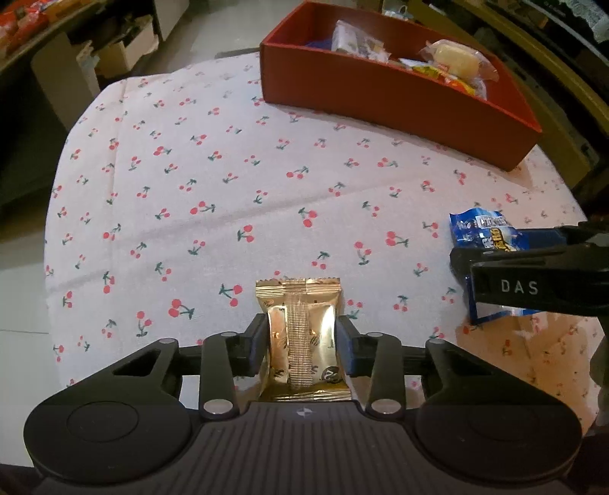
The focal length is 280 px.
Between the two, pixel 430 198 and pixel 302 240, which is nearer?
pixel 302 240

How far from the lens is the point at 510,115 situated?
0.190 m

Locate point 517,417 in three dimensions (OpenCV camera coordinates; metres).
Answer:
(0.051, 0.038, 0.045)

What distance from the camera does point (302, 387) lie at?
0.136 metres

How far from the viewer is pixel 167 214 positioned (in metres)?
0.198

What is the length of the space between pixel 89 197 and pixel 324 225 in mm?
210

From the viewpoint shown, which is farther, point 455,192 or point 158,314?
point 455,192

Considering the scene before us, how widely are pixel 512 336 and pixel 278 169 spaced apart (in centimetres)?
23.4

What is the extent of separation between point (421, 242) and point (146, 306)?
0.204 meters

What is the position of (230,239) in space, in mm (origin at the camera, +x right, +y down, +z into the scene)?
(-51, -12, 193)

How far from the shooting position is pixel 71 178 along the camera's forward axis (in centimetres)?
20.0

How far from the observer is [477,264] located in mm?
126

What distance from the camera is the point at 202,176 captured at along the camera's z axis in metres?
0.215

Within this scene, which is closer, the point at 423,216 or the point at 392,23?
the point at 423,216

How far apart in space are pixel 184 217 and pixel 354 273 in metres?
0.129

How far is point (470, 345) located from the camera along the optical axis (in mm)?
172

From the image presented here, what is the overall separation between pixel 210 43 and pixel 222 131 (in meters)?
1.045

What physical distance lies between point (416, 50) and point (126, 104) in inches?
15.17

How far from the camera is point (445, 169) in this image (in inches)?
9.40

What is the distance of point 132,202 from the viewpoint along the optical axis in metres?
0.201

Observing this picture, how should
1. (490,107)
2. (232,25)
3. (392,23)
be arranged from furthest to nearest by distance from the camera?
(232,25), (392,23), (490,107)

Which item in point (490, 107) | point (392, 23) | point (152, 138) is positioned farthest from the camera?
point (392, 23)

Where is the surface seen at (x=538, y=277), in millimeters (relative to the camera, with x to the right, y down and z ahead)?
(98, 9, 89)
